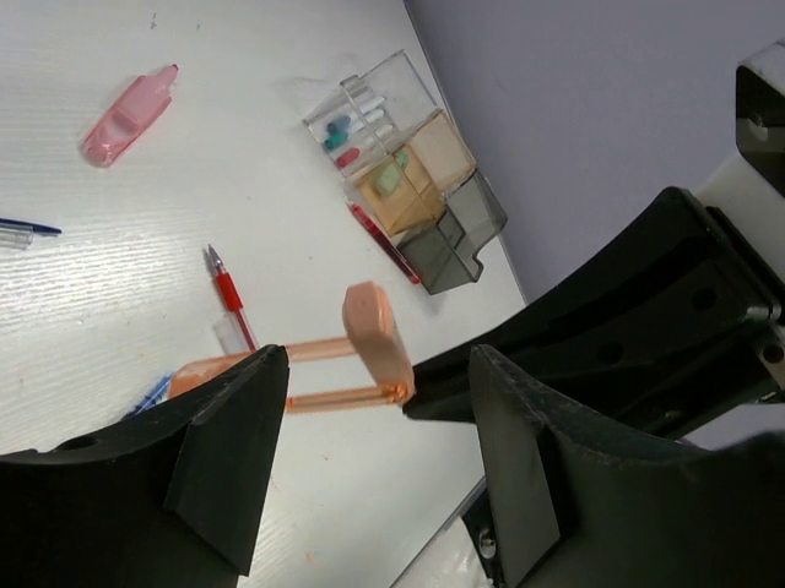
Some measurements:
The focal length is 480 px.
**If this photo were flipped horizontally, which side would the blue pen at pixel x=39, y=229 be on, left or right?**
right

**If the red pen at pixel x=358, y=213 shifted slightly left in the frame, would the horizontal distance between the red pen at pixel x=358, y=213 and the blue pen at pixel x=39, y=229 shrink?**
yes

